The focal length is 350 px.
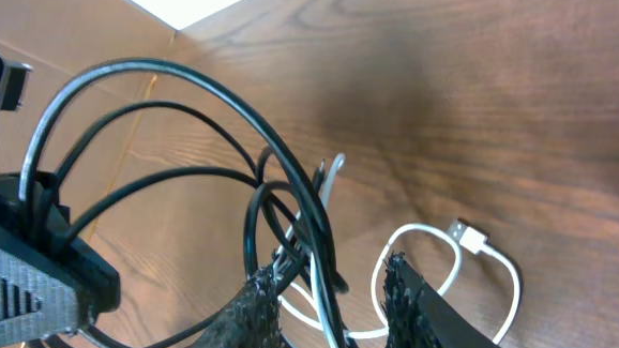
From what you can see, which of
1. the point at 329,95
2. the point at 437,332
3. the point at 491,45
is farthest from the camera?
the point at 329,95

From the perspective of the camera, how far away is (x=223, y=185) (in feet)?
1.613

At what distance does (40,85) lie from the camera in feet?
2.367

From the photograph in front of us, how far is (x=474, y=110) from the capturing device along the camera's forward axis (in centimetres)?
27.1

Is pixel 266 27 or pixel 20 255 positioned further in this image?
pixel 266 27

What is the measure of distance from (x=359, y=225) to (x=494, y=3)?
0.734ft

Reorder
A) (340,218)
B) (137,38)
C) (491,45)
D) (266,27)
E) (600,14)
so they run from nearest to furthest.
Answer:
(600,14) < (491,45) < (340,218) < (266,27) < (137,38)

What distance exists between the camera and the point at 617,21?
0.222 metres

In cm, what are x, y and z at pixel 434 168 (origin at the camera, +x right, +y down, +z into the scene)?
(10.1, -0.4, 27.9)

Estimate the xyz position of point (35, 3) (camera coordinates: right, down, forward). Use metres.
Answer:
(-0.550, -0.343, 0.702)

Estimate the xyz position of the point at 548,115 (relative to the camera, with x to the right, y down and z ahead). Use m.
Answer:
(0.165, -0.041, 0.233)

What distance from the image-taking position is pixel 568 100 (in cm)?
22.7

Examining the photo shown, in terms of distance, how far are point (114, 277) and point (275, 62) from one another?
1.399 feet

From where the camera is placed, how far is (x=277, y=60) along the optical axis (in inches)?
19.74

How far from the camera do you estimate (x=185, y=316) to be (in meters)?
0.454

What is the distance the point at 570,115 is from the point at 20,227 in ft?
0.999

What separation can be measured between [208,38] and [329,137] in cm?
48.2

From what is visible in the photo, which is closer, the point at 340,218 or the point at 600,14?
the point at 600,14

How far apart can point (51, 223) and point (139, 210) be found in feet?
1.866

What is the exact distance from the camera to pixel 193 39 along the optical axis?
78.0 centimetres

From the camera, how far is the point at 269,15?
1.861 ft

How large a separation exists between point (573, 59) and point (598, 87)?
0.028 metres

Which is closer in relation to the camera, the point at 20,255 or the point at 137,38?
the point at 20,255
